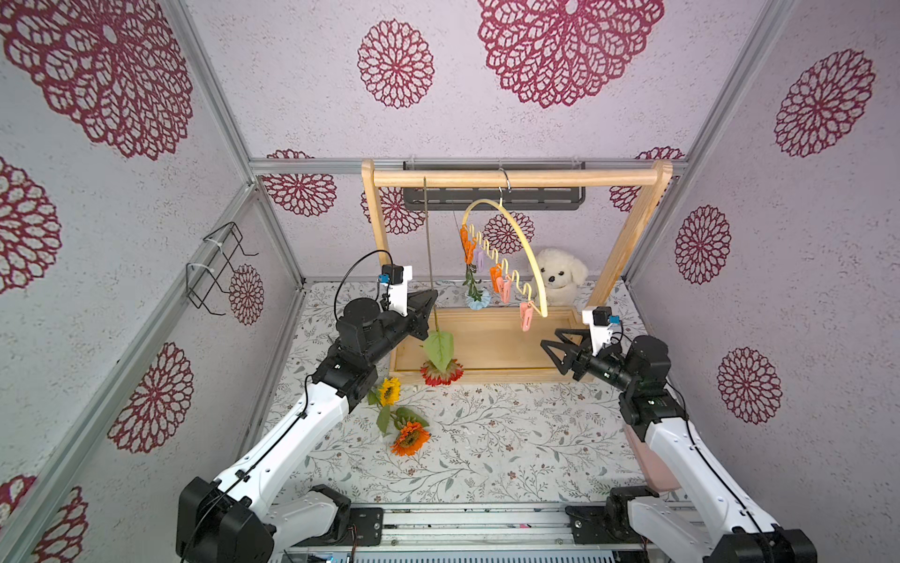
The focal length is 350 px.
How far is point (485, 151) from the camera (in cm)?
93.8
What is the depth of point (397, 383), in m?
0.94
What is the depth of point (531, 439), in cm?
88.6
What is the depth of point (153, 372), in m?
0.67
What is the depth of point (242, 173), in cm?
93.9
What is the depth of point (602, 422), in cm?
91.2
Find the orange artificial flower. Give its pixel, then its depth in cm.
(413, 436), 84.2 cm
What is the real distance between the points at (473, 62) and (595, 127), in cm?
35.2
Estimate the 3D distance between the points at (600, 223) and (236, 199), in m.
1.06
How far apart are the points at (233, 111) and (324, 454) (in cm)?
86.9
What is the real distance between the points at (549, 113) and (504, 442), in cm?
82.4
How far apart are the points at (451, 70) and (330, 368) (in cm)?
70.5
